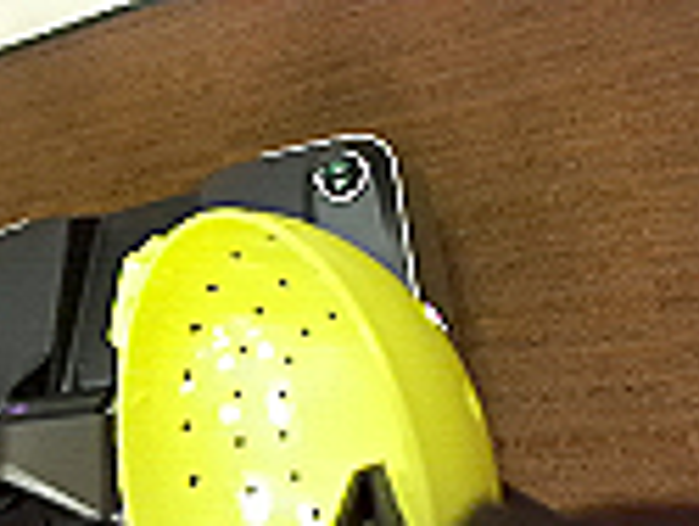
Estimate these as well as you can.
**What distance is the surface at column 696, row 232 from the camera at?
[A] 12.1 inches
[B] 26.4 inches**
B

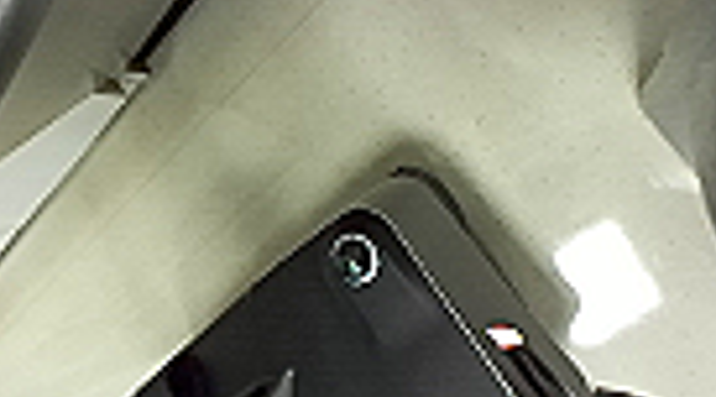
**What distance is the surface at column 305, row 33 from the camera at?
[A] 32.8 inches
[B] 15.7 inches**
A

